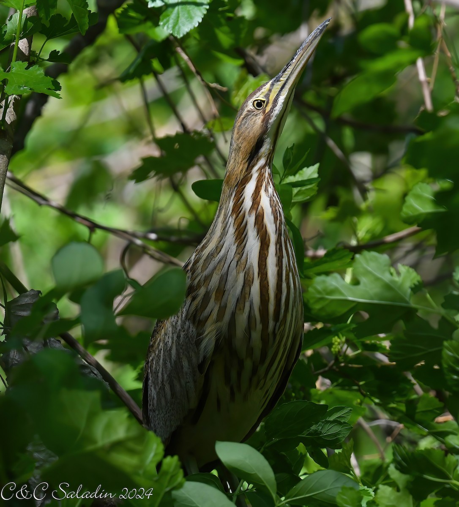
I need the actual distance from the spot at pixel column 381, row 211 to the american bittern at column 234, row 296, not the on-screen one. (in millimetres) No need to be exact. 400
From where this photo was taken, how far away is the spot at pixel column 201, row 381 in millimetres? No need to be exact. 842
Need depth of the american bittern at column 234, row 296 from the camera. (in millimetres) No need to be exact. 816
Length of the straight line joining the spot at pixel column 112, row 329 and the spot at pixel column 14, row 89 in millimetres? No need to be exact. 238
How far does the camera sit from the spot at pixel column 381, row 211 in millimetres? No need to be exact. 1157
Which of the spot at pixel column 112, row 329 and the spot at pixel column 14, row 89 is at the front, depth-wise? spot at pixel column 112, row 329
